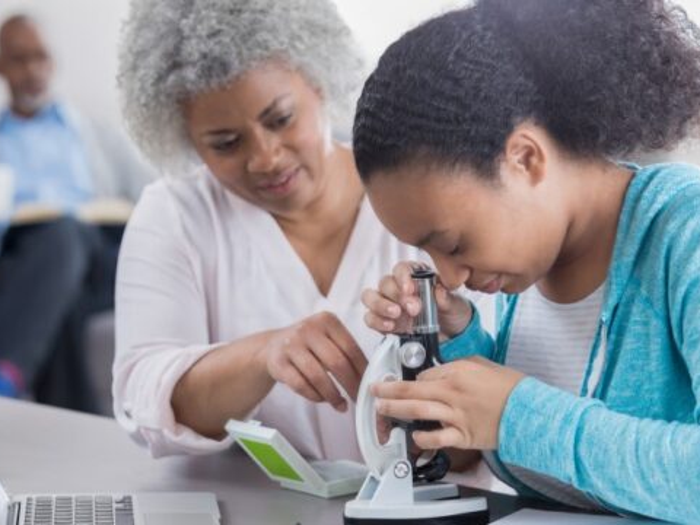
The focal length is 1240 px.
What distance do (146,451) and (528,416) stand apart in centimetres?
70

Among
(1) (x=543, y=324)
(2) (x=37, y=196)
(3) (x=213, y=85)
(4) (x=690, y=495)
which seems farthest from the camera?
(2) (x=37, y=196)

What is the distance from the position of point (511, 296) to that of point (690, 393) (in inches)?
10.9

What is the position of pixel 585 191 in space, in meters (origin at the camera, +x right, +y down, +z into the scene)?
(0.22, -0.07, 1.18)

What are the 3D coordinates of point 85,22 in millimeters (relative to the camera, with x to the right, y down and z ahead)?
(-1089, -987, 5137)

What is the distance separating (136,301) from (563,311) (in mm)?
635

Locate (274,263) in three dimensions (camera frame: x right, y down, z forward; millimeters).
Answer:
(-104, 1, 1731)

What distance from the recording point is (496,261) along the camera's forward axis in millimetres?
1130

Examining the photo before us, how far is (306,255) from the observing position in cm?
176

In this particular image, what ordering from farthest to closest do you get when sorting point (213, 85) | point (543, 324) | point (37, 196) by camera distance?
point (37, 196) > point (213, 85) > point (543, 324)

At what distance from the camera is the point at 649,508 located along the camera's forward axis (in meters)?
1.04

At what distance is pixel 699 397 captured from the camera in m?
1.04

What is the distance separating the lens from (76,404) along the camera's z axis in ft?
13.7

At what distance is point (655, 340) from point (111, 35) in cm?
436

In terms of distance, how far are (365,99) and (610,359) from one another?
13.3 inches

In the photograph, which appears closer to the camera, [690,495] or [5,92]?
[690,495]

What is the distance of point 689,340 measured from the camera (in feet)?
3.47

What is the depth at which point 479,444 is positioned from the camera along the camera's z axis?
1.09 metres

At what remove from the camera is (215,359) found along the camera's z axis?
1502mm

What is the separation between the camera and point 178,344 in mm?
1644

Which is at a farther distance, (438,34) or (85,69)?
(85,69)

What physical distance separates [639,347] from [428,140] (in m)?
0.27

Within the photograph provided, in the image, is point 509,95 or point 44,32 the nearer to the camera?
point 509,95
